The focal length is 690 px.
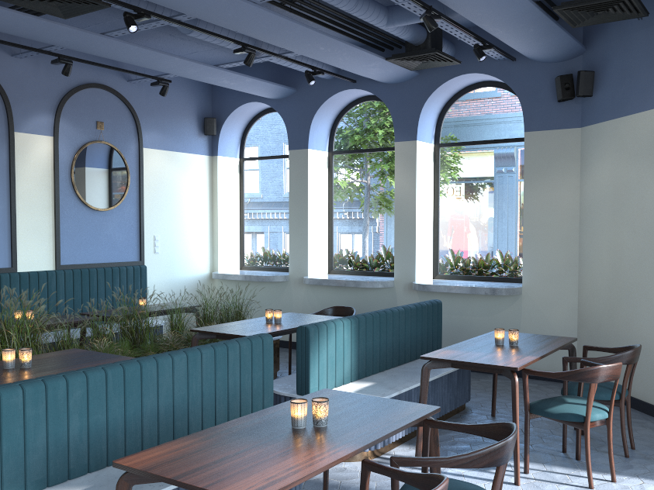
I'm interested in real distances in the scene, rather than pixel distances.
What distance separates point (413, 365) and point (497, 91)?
381 cm

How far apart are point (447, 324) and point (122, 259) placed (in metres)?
4.13

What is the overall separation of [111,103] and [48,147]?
108 centimetres

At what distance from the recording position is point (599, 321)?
679 cm

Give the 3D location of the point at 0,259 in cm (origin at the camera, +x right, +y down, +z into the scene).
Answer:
(-351, 16, 740)

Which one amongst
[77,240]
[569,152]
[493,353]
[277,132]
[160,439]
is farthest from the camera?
[277,132]

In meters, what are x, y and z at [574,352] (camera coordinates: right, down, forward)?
(2.00, 0.87, 5.54)

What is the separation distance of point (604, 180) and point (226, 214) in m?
5.43

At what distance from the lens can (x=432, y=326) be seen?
21.2 feet

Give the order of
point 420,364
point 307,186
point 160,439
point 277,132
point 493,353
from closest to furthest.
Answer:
point 160,439 → point 493,353 → point 420,364 → point 307,186 → point 277,132

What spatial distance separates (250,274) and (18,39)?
4.02 metres

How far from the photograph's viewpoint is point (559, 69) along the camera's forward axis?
724 cm

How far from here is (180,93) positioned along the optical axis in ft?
31.3

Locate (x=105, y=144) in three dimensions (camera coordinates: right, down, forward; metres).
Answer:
(-2.73, -1.23, 8.49)

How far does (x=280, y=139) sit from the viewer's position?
393 inches

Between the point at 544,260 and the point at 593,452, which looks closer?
the point at 593,452

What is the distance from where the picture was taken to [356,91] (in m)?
8.82

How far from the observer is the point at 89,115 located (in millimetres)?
8316

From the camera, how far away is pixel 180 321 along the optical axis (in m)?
6.75

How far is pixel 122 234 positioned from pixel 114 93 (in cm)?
176

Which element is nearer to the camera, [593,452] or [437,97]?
[593,452]

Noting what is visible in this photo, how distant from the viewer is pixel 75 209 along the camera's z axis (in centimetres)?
816
